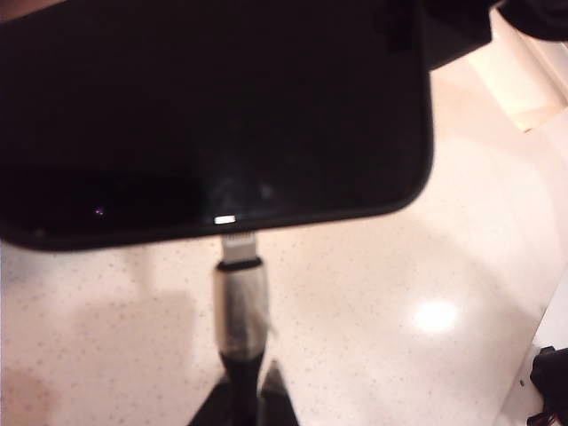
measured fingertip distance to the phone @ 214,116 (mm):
62
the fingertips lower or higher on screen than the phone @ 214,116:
lower
